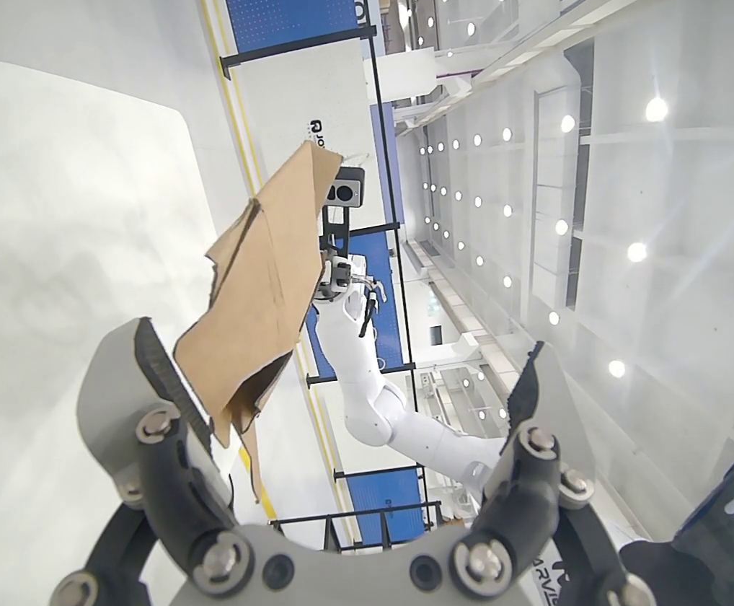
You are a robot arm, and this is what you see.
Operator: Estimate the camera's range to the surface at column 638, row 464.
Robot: roughly 411 cm
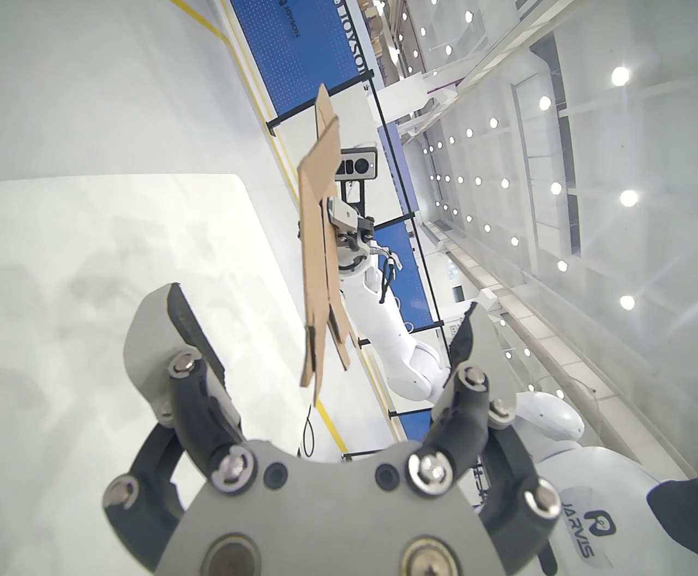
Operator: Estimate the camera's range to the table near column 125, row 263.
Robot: roughly 31 cm
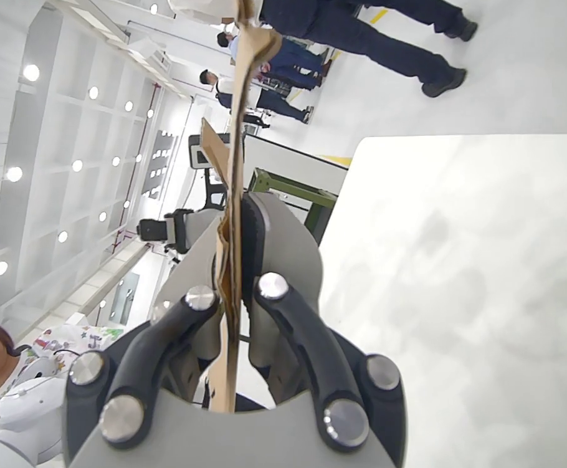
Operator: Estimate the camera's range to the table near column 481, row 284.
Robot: roughly 31 cm
